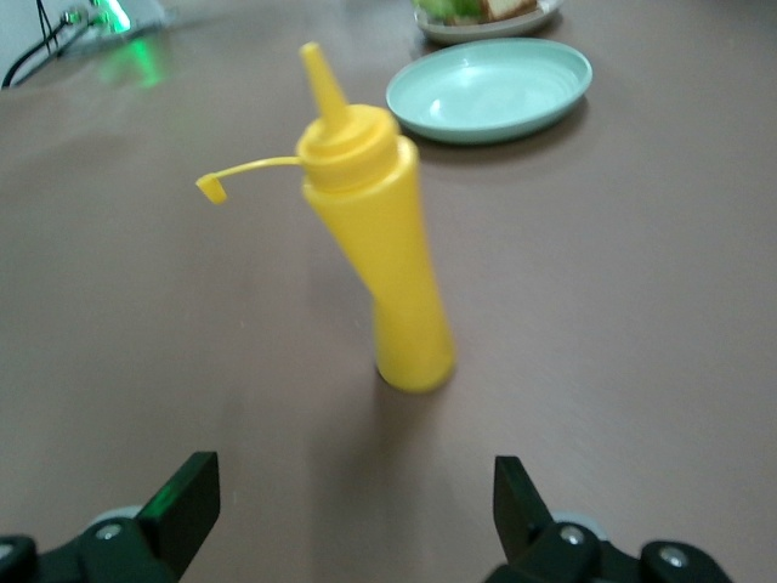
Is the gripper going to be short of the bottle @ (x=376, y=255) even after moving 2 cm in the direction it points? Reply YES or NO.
YES
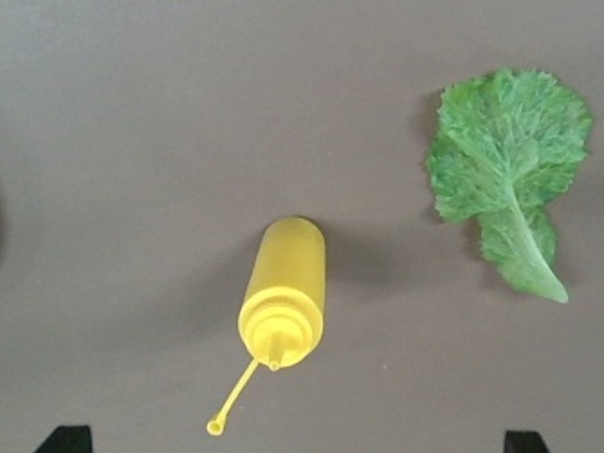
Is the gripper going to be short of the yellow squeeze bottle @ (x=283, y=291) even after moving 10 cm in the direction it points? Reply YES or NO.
YES
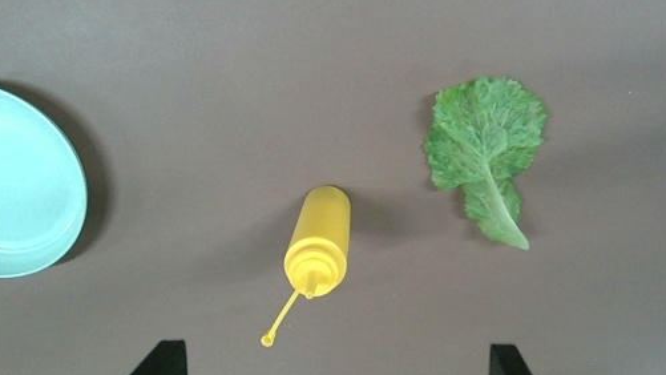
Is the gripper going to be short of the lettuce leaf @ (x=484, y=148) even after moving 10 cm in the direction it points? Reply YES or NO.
YES
